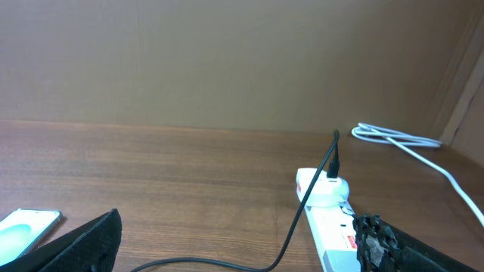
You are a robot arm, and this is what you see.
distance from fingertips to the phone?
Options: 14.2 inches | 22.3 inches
14.2 inches
